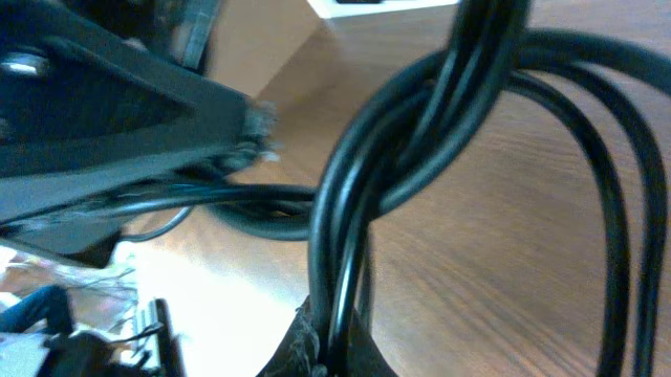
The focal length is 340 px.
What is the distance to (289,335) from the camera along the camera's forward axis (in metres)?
0.069

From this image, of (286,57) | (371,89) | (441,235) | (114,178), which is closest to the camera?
(114,178)

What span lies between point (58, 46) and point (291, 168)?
51.9 cm

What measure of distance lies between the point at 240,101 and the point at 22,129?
5.6 centimetres

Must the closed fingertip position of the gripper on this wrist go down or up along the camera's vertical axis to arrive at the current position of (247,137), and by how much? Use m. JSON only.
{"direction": "up", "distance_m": 0.048}

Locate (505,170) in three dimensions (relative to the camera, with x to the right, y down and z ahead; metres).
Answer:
(0.178, -0.018, 0.348)

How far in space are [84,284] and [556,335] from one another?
2.602 m

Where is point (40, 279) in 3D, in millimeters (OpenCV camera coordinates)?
(-1724, 538, 1989)

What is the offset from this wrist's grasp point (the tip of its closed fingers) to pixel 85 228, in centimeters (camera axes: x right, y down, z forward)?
(-7.5, -2.2, 0.8)

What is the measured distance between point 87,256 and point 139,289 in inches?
27.32

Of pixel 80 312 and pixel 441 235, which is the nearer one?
pixel 441 235

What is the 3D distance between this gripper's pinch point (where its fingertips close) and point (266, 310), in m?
0.383

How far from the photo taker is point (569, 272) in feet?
0.863

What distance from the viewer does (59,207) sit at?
0.296 ft

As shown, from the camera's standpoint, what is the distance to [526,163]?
1.105 ft

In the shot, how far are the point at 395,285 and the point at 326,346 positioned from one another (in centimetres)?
29.7

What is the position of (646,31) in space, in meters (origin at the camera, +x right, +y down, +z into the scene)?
(0.314, -0.156, 0.339)

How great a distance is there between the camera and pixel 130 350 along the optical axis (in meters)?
0.519

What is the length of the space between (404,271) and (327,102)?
41.4cm

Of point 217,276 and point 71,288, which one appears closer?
point 217,276

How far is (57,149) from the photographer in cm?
8.0

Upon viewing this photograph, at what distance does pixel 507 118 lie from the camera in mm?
383

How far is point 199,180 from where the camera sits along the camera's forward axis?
93mm

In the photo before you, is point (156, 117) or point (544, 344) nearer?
point (156, 117)

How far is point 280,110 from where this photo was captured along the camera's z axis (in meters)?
0.782

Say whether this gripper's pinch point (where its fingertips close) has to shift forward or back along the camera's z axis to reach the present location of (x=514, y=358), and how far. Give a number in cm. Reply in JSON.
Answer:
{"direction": "forward", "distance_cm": 15.9}

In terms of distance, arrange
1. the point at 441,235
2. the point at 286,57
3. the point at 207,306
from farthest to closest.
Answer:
the point at 286,57, the point at 207,306, the point at 441,235
